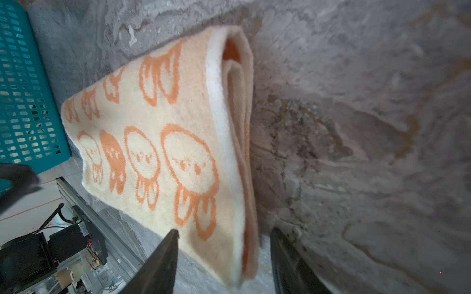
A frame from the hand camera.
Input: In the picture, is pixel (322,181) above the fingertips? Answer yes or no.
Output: Yes.
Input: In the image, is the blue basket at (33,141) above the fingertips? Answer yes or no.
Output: Yes.
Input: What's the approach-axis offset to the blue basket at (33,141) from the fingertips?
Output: About 0.209 m.
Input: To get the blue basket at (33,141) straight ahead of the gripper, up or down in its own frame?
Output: It's down in the gripper's frame.
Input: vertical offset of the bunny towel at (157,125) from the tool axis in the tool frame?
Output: You'd move 0.051 m up.
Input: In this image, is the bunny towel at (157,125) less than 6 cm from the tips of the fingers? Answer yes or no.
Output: No.
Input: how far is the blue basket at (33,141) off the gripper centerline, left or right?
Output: Looks like 0.341 m left.
